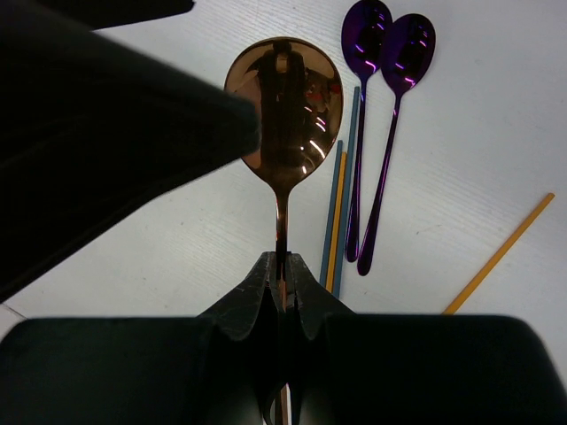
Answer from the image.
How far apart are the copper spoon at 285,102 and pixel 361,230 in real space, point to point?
20.9 centimetres
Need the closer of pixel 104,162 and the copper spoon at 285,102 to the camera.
Pixel 104,162
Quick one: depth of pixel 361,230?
29.9 centimetres
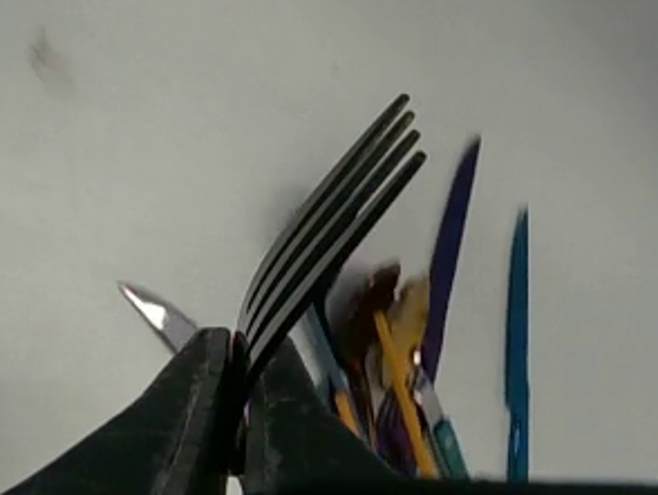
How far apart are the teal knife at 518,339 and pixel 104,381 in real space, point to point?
28.7 centimetres
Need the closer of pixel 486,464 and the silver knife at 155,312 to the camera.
The silver knife at 155,312
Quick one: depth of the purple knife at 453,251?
46.2 centimetres
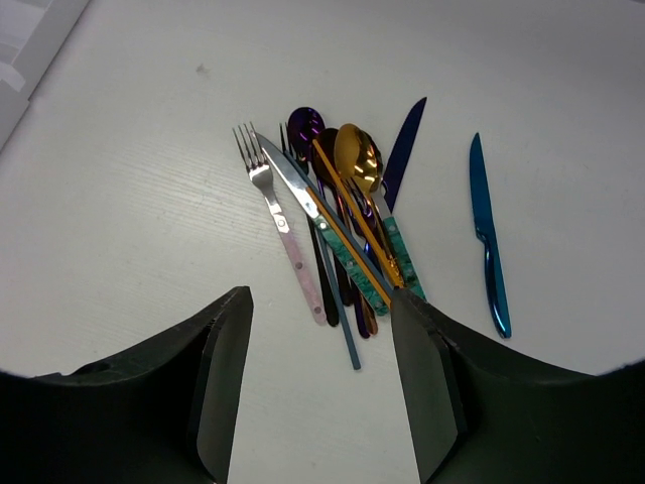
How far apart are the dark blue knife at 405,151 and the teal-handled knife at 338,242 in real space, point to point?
12.5 centimetres
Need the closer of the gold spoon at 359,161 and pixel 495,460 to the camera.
Pixel 495,460
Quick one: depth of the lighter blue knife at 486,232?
39.4 centimetres
